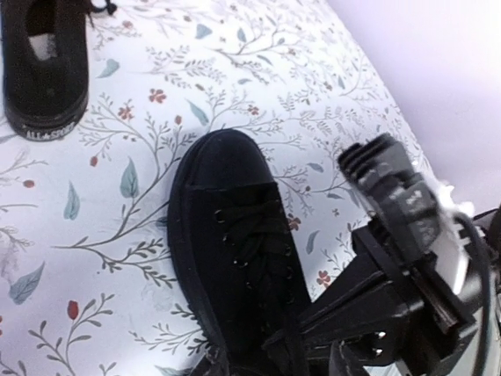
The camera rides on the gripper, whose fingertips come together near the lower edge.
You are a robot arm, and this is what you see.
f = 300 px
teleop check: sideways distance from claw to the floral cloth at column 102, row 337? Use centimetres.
10.8cm left.

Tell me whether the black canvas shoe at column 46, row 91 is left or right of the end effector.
Left.

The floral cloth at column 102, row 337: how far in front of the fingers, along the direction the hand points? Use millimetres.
37mm.

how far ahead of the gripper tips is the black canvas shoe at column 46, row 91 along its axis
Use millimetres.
73mm.

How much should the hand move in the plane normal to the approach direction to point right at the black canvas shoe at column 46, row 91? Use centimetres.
12.7cm left, 9.2cm up.

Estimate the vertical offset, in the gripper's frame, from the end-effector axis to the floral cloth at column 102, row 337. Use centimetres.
4.9cm down.

